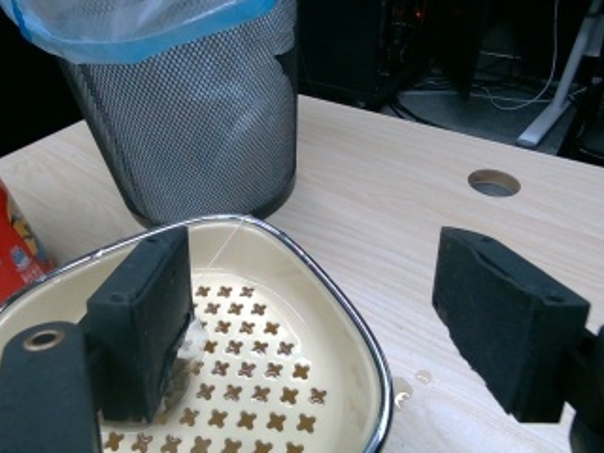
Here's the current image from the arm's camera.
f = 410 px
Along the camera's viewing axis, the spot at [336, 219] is 16 inches out.
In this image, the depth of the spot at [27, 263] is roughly 12 inches.
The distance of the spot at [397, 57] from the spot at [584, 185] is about 74 inches.
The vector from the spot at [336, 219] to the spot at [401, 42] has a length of 78 inches.
